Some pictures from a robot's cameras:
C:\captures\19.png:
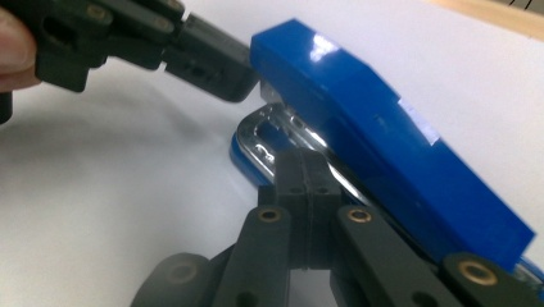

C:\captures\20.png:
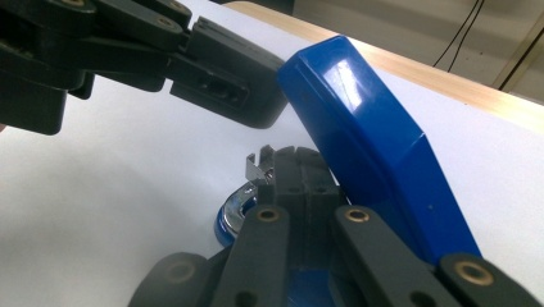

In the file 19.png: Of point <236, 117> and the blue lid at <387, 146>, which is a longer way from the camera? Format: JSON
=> {"answer": "point <236, 117>"}
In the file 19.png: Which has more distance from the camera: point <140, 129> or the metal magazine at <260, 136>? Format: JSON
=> {"answer": "point <140, 129>"}
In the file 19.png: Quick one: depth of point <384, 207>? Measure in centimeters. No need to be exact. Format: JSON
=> {"answer_cm": 8}
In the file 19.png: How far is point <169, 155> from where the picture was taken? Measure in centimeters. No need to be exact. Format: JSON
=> {"answer_cm": 14}
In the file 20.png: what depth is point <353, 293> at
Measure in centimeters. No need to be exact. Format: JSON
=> {"answer_cm": 6}
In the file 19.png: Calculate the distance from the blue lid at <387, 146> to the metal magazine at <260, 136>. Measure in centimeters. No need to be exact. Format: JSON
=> {"answer_cm": 6}
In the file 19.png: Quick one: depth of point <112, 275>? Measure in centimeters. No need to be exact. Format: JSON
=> {"answer_cm": 11}
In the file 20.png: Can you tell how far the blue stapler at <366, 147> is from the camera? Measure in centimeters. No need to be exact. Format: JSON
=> {"answer_cm": 7}
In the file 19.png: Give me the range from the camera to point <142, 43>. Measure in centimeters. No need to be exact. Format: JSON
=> {"answer_cm": 10}
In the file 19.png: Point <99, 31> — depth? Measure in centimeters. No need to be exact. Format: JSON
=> {"answer_cm": 9}
